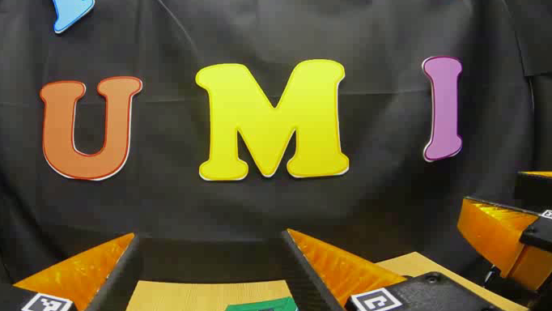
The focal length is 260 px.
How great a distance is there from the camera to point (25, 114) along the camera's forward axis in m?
0.40

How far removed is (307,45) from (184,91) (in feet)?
0.98

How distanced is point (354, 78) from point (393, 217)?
0.44 meters

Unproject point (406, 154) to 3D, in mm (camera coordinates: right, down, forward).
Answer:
(356, 9, 640)

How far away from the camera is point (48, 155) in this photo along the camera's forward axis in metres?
0.43

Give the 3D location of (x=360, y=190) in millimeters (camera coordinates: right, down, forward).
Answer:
(213, 103, 621)

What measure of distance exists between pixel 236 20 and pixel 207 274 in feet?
2.20

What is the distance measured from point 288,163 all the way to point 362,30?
422 mm

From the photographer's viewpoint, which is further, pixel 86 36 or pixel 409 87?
pixel 409 87

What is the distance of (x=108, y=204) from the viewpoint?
47.6cm

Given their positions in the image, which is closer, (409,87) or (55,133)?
(55,133)

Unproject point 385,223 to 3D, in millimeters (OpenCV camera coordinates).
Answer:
(315, 222, 664)

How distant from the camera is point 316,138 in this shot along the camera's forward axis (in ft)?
1.86

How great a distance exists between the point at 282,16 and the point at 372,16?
0.27 meters

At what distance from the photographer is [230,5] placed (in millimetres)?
482

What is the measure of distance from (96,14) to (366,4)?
71.1 centimetres

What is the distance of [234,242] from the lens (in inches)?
21.87

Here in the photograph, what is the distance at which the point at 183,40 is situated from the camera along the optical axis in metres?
0.47

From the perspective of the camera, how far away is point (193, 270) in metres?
0.55

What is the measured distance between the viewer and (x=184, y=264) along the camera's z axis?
536 millimetres

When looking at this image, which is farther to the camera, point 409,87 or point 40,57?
point 409,87
